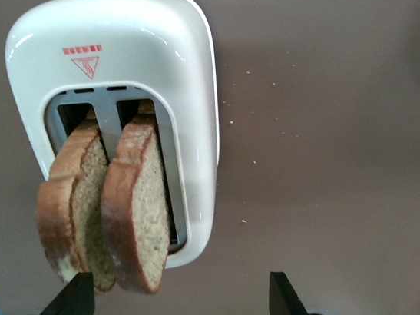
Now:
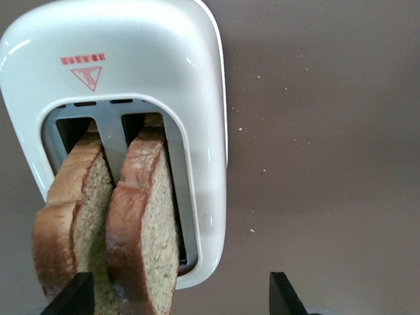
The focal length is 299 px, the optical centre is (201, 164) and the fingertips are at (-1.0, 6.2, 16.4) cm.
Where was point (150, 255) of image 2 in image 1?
[141, 224]
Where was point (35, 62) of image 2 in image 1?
[40, 53]
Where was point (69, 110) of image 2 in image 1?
[69, 96]
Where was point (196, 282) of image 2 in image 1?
[186, 261]
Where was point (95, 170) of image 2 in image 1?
[93, 151]
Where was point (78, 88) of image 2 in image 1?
[78, 76]
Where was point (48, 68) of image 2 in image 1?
[51, 58]
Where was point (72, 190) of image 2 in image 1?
[72, 166]
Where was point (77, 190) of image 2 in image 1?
[76, 166]
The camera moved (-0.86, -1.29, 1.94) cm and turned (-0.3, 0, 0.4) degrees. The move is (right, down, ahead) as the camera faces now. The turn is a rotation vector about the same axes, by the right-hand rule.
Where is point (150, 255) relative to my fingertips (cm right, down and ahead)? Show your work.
In image 1: (141, 224)
Lens distortion: small
Corrected for the turn = (141, 224) rotated by (0.3, 0, -0.4) degrees = (141, 223)
Disparity in y = 223 - 255 = -32 px
Pixels from centre = 223 - 164 = 59 px
Depth = (focal length * move down - pixels from centre * move ahead) / disparity = (299 * (-1.29) - 59 * 1.94) / (-32) = (-385.71 - 114.46) / (-32) = -500.17 / (-32) = 15.6 cm
Right of the camera = (x - centre x) * depth / focal length = (150 - 201) * 15.6 / 299 = -2.7 cm
Down from the camera = (y - centre y) * depth / focal length = (255 - 164) * 15.6 / 299 = 4.7 cm
From the fingertips = (right, down, depth) - fingertips = (-2.7, 4.7, 15.6) - (-1.0, 6.2, 16.4) = (-1.7, -1.5, -0.8) cm
Between the fingers? maybe
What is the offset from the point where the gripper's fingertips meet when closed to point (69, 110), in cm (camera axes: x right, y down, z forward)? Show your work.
In image 1: (69, 96)
Lens distortion: small
Corrected for the turn = (69, 96) rotated by (0.3, 0, -0.4) degrees = (68, 95)
Disparity in y = 95 - 110 = -15 px
Pixels from centre = 95 - 164 = -69 px
Depth = (focal length * move down - pixels from centre * move ahead) / disparity = (299 * (-1.29) - (-69) * 1.94) / (-15) = (-385.71 - (-133.86)) / (-15) = -251.85 / (-15) = 16.8 cm
Right of the camera = (x - centre x) * depth / focal length = (69 - 201) * 16.8 / 299 = -7.4 cm
Down from the camera = (y - centre y) * depth / focal length = (110 - 164) * 16.8 / 299 = -3.0 cm
From the fingertips = (right, down, depth) - fingertips = (-7.4, -3.0, 16.8) - (-1.0, 6.2, 16.4) = (-6.4, -9.2, 0.4) cm
Between the fingers? no
